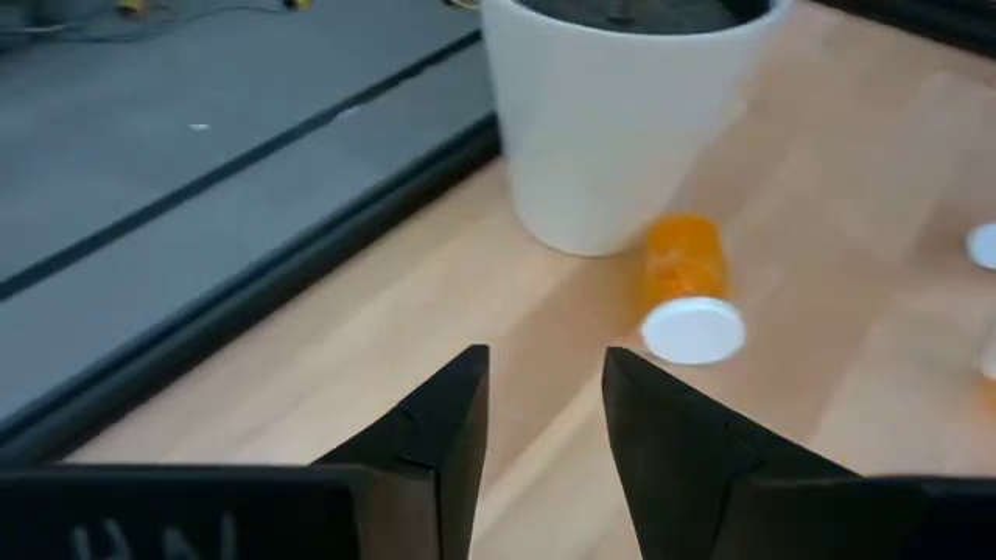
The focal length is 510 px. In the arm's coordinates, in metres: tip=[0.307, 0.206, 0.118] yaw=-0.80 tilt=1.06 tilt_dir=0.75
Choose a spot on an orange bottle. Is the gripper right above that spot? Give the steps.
Orange bottle: pixel (693, 332)
Going straight down, the gripper lands at: (515, 532)
Error right in the picture ≈ 0.084 m
Error up in the picture ≈ 0.080 m
Picture right, in the arm's axes = (cos(yaw), sin(yaw)) = (cos(-0.80), sin(-0.80)) = (0.697, -0.717)
Picture up, in the arm's axes = (-sin(yaw), cos(yaw)) = (0.717, 0.697)
Move = error right × picture right + error up × picture up = 0.084 × (0.697, -0.717) + 0.080 × (0.717, 0.697) = (0.116, -0.004) m
Goal = tip + move = (0.307, 0.206) + (0.116, -0.004) = (0.423, 0.202) m
Length of the move = √(0.116² + (-0.004)²) = 0.116 m
Lined up (within 0.02 m)? 0.116 ≥ 0.02, so no
